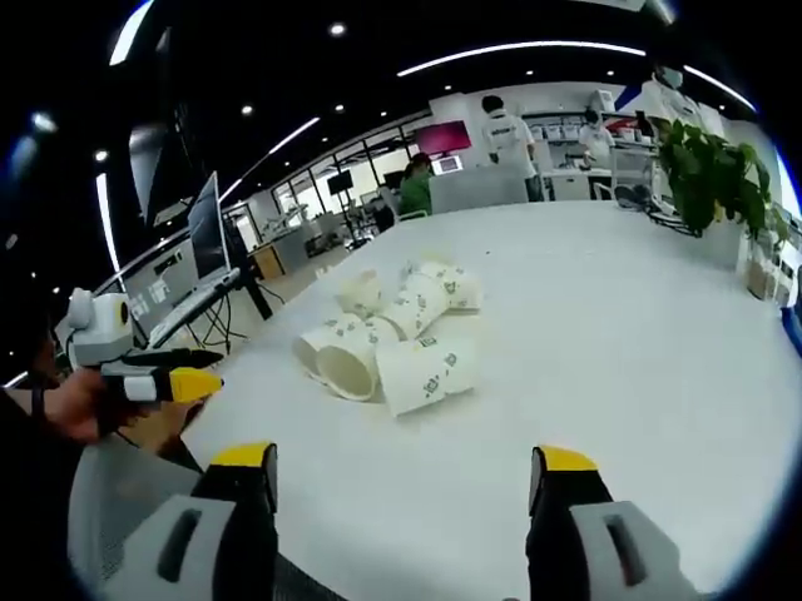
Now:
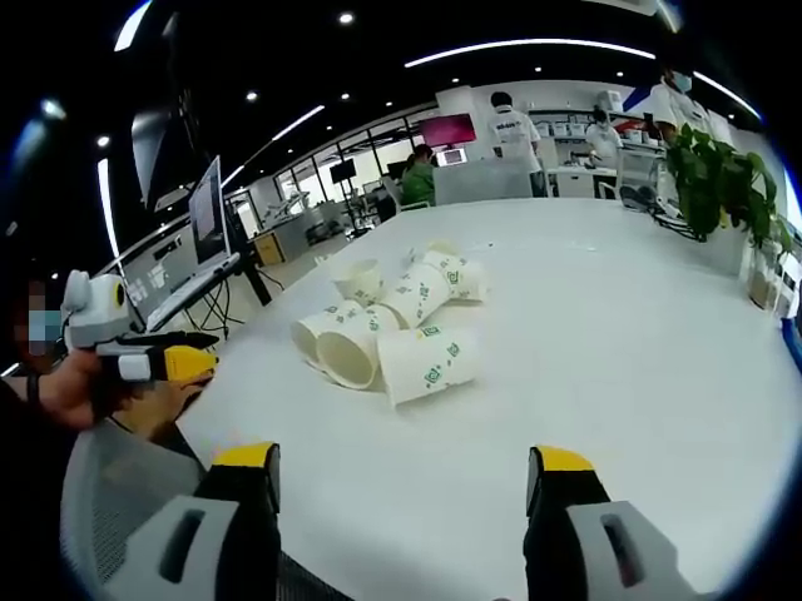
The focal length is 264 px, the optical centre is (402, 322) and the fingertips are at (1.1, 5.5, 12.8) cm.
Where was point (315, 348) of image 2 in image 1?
[316, 362]
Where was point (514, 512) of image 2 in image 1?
[516, 514]
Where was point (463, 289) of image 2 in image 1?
[460, 299]
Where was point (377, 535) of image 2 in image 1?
[380, 540]
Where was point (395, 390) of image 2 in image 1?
[395, 401]
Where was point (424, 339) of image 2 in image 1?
[422, 350]
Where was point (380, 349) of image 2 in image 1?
[379, 362]
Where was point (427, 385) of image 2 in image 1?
[426, 395]
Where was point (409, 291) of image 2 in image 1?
[407, 302]
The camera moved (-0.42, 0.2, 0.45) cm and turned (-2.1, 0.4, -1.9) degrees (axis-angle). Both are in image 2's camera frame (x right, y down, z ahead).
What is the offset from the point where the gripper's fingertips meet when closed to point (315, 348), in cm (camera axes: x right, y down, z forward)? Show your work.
Same point in image 1: (316, 362)
Lens distortion: small
Corrected for the turn = (316, 362) rotated by (2.1, -0.4, 1.9) degrees = (313, 349)
Disparity in x = 313 - 315 = -2 px, too small to triangulate
Estimated depth ≈ 30.9 cm
Right of the camera ≈ -10.6 cm
Down from the camera ≈ 3.2 cm
From the fingertips = (right, down, depth) - fingertips = (-10.6, 3.2, 30.9) - (1.1, 5.5, 12.8) = (-11.7, -2.3, 18.1) cm
Would the fingertips close on that exact spot? no
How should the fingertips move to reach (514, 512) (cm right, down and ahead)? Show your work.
Same point in image 1: (516, 514)
Lens distortion: too large to triangulate
Estimated depth ≈ 13.4 cm
Right of the camera ≈ 7.7 cm
Down from the camera ≈ 13.0 cm
From the fingertips = (right, down, depth) - fingertips = (7.7, 13.0, 13.4) - (1.1, 5.5, 12.8) = (6.6, 7.5, 0.6) cm
Would the fingertips close on that exact spot? no
